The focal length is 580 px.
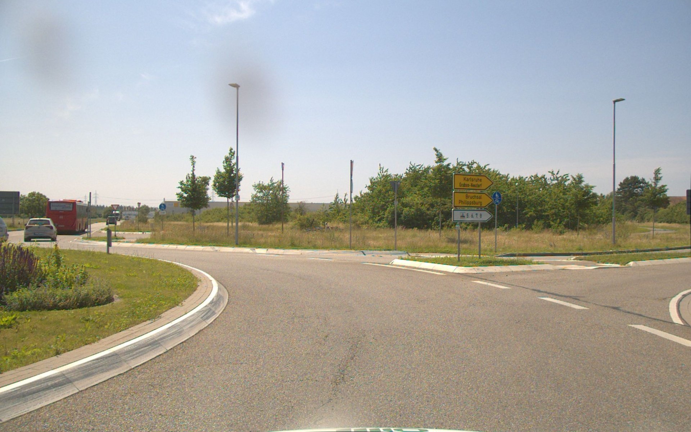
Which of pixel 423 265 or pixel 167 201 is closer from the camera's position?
pixel 423 265

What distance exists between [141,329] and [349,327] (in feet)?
9.12

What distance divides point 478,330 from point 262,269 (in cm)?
943

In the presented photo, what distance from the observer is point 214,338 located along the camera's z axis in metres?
7.12

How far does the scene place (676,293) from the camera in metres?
12.9

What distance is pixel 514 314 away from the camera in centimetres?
947

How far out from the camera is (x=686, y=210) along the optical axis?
73.3 metres

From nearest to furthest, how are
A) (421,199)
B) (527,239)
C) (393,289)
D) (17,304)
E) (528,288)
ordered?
(17,304) → (393,289) → (528,288) → (527,239) → (421,199)

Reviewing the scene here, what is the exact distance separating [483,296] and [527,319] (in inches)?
101

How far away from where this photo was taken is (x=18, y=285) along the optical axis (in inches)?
311

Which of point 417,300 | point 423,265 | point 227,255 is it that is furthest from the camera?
point 227,255

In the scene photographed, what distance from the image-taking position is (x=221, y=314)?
29.4 ft

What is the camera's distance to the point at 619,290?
520 inches

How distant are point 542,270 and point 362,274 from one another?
595 cm

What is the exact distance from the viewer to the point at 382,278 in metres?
14.6

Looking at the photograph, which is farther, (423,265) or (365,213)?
(365,213)

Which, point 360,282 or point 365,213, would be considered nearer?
point 360,282

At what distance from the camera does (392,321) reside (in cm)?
868

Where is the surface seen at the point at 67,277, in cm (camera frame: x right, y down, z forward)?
(-416, 91, 852)

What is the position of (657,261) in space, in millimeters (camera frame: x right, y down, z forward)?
(11730, 1803, 22253)

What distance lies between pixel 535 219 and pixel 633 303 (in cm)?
5992

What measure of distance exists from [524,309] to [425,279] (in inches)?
187

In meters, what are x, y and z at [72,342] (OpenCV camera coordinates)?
(-2.91, 1.29, 6.07)
